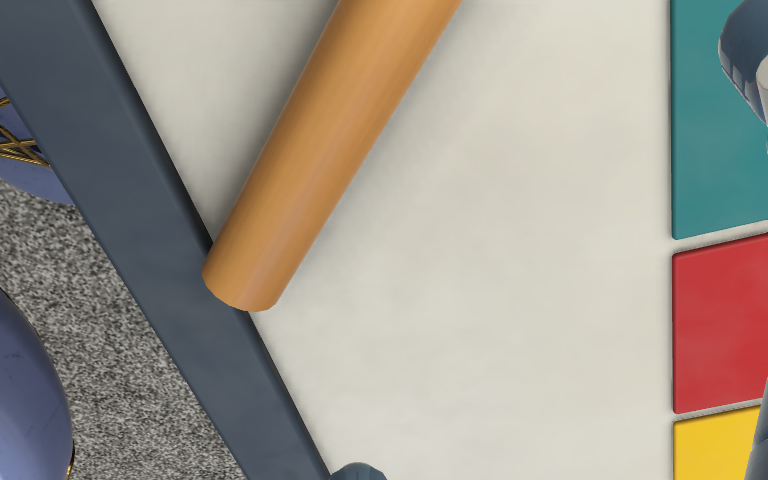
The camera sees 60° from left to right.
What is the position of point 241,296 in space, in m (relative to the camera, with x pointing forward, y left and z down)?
(0.305, 0.065, 0.026)

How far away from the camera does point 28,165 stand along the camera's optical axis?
0.959m

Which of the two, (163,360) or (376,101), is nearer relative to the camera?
(376,101)

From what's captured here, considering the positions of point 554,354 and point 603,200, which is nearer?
point 603,200

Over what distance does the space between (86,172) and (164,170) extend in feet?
0.111

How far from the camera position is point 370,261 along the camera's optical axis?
0.347 metres

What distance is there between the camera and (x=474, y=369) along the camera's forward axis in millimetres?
396

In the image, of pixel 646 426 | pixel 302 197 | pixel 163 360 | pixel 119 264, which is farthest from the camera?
pixel 163 360

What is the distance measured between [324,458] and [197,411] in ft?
4.327

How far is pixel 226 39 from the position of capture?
0.908 ft

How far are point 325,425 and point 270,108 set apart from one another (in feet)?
0.702

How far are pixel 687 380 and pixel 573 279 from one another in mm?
111

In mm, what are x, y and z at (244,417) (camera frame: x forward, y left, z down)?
(397, 83, 105)

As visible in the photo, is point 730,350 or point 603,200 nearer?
point 603,200

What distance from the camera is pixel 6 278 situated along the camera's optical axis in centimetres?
139.4

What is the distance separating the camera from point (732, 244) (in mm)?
346

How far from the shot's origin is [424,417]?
1.375 feet

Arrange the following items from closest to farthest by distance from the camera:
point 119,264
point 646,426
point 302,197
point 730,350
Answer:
1. point 302,197
2. point 119,264
3. point 730,350
4. point 646,426

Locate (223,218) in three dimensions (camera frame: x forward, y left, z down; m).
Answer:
(0.327, 0.078, -0.010)

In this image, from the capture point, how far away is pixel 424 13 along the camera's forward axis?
0.236m

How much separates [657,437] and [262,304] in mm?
288

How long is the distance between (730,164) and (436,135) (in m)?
0.141

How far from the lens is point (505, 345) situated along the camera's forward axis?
0.386m
